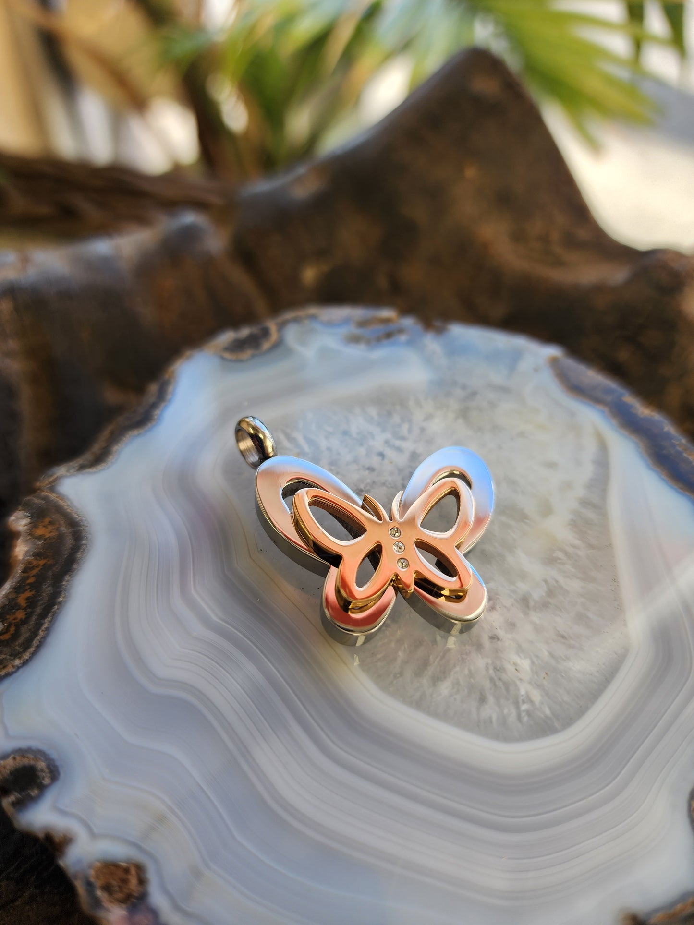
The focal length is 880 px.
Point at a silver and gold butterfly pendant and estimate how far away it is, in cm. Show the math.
Location: (377, 535)
Opposite edges: (239, 449), (486, 589)
Apparent span = √((486 - 239)² + (589 - 449)²) = 284 px
Physical span ≈ 3.0 cm
Depth = focal length × physical span / apparent span = 880 × 3.0 / 284 = 9.3 cm
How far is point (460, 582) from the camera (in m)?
0.090
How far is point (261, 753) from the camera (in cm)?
8.0
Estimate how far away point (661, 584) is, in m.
0.095
